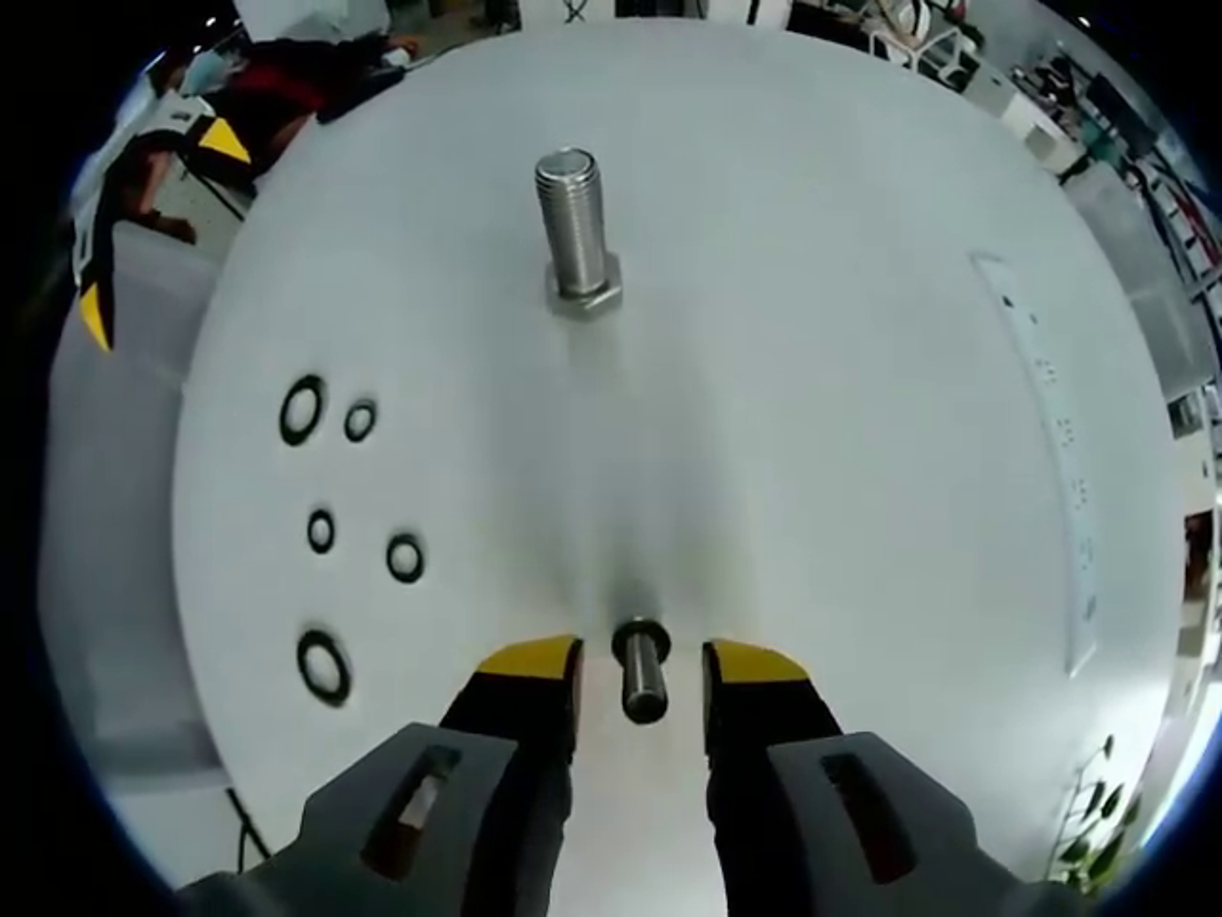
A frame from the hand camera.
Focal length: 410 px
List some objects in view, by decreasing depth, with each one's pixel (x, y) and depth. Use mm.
1. silver metal bolt: [585, 281], 135 mm
2. black rubber ring: [652, 629], 128 mm
3. black rubber ring: [308, 640], 125 mm

